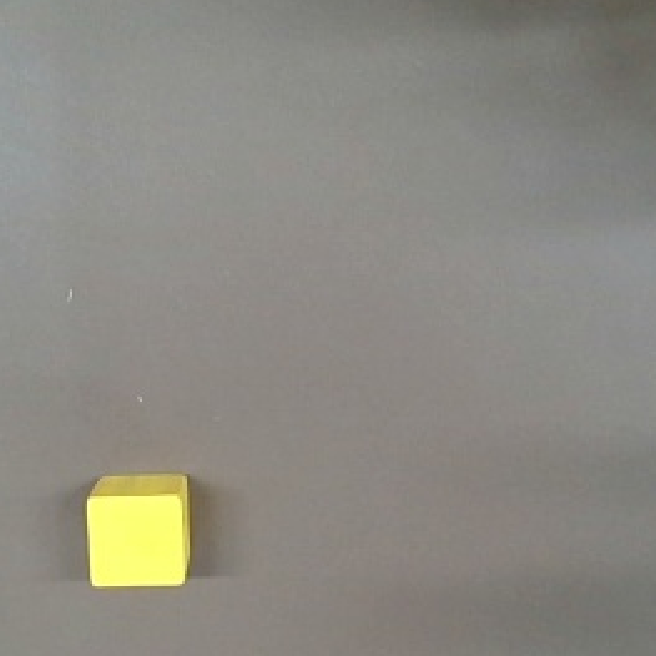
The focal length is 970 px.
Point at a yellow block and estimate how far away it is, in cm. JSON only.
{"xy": [135, 510], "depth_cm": 49.9}
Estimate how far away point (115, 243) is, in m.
0.517
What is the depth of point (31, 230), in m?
0.516
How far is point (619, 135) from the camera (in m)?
0.503
